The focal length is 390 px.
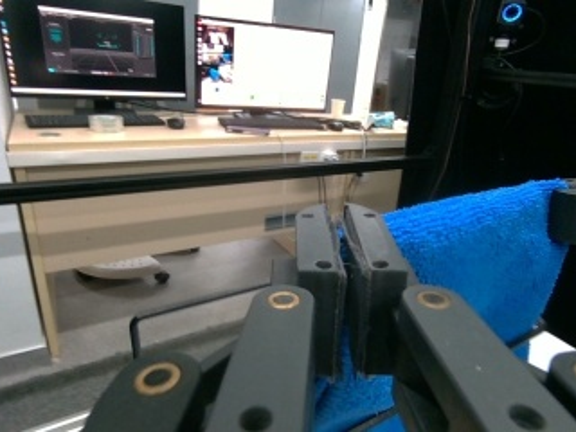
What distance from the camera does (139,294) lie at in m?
1.690

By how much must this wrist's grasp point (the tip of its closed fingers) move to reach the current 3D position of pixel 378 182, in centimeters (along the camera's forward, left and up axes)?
(171.0, -41.4, 16.4)

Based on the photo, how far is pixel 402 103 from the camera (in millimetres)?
2345

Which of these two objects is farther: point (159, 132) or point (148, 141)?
point (159, 132)

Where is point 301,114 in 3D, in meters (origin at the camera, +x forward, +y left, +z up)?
(1.851, -0.065, 0.482)

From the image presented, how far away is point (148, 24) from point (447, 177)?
4.119 feet

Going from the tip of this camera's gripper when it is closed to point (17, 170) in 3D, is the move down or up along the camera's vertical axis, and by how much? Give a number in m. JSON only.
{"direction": "up", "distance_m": 0.133}

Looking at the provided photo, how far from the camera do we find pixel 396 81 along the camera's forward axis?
7.851 ft

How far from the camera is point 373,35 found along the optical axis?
5.558 meters

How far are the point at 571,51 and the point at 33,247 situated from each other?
1731mm

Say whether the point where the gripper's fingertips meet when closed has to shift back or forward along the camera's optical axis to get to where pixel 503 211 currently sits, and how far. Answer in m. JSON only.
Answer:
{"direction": "forward", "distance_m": 0.049}

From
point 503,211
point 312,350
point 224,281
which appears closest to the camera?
point 312,350

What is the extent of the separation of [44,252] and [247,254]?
3.442 feet

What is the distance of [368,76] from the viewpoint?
18.716 ft

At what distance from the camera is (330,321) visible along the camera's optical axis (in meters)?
0.080

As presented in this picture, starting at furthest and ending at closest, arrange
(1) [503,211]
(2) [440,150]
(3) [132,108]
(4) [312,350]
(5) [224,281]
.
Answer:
(5) [224,281] > (3) [132,108] > (2) [440,150] > (1) [503,211] > (4) [312,350]

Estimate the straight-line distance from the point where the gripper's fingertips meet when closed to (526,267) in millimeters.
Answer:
118

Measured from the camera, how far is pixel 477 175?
1.492m

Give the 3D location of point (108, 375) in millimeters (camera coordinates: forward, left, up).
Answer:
(1277, 583, -519)

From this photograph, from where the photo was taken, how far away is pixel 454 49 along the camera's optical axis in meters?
1.300

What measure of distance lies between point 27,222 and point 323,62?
4.334 feet

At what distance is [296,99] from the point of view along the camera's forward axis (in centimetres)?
179.9

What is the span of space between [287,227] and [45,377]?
980 mm

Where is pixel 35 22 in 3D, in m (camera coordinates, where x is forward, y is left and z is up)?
(1.293, 0.832, 0.638)

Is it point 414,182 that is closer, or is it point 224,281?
point 414,182

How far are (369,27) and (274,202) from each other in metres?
4.859
